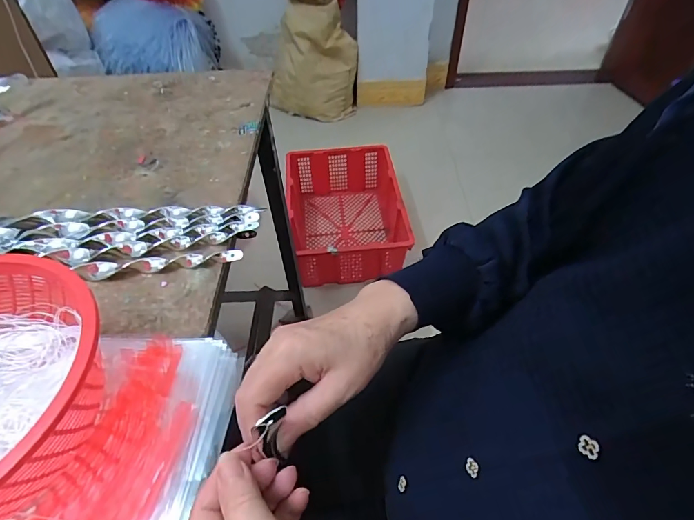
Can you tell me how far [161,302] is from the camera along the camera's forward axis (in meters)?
0.358

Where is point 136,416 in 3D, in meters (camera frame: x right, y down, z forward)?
(-0.144, 0.107, 0.275)

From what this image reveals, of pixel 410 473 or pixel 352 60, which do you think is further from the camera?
pixel 352 60

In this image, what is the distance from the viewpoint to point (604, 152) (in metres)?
0.325

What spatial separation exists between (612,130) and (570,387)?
94.91 inches

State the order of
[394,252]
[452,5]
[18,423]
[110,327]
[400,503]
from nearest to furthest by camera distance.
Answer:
[18,423], [400,503], [110,327], [394,252], [452,5]

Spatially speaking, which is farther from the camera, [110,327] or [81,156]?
[81,156]

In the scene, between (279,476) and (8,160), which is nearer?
(279,476)

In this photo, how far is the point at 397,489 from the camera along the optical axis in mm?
311

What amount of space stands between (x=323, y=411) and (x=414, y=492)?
9.7 centimetres

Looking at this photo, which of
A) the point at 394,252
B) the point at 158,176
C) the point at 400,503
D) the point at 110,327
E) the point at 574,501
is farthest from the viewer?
the point at 394,252

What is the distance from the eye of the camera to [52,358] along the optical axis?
291 mm

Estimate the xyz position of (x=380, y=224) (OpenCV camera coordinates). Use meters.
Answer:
(0.120, -0.127, 1.434)

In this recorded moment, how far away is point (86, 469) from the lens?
26.8cm

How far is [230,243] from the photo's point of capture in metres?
0.408

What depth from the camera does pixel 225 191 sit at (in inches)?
18.42

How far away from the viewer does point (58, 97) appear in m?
0.619

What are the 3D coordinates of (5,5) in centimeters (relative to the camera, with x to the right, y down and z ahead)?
(-75.7, -56.6, 89.0)

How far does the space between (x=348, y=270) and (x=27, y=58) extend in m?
0.952

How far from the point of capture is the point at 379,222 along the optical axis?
1.438 metres

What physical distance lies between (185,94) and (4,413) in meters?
0.502

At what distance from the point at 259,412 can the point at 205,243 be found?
0.203 metres

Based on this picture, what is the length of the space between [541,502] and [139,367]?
0.921 ft
